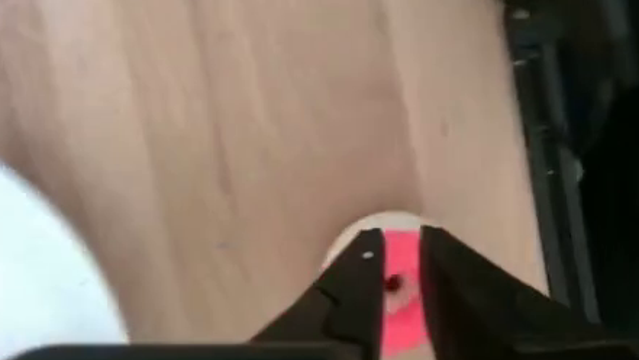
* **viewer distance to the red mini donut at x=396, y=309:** 172 mm
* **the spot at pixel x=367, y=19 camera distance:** 174 mm
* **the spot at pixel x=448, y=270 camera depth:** 82 mm
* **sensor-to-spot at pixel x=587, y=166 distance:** 190 mm
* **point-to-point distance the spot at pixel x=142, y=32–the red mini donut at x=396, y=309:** 134 mm
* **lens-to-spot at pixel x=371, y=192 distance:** 182 mm
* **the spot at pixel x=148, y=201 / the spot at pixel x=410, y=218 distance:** 97 mm
